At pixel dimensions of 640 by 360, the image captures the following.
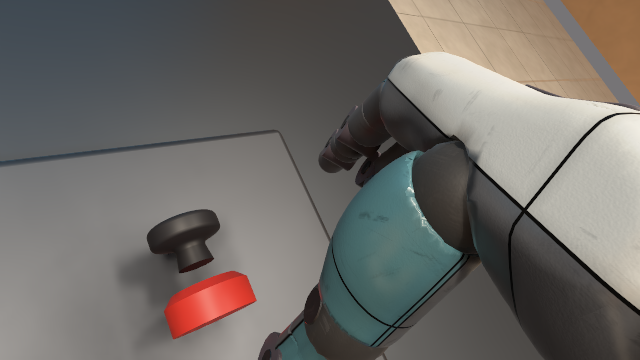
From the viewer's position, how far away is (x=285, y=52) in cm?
50.2

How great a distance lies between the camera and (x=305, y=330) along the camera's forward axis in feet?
0.438

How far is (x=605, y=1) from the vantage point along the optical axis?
5.783 meters

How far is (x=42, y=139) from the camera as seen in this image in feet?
0.979

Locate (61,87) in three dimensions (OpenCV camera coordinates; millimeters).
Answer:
(-219, -78, 325)

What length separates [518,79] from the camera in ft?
11.540

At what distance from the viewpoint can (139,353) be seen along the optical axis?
252 millimetres

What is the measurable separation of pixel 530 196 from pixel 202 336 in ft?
0.859

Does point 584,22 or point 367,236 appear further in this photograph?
point 584,22

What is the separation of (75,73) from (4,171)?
117 mm

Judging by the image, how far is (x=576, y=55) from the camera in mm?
5074

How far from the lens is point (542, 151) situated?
0.077 meters

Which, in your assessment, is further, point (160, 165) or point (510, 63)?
point (510, 63)

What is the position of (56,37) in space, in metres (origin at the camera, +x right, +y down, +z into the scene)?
(-0.236, -0.127, 0.344)

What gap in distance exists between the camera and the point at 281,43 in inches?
19.94

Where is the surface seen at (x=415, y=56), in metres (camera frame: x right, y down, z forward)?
(0.036, -0.046, 0.144)

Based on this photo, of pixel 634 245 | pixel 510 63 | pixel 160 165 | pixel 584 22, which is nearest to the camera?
pixel 634 245

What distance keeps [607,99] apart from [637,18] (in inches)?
69.09

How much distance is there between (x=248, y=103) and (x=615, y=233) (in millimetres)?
398

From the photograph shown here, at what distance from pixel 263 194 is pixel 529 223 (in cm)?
30.2

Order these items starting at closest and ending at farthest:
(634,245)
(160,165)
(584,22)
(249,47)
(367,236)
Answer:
(634,245), (367,236), (160,165), (249,47), (584,22)

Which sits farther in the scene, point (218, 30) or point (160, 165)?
point (218, 30)

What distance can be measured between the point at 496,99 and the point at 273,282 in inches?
10.51
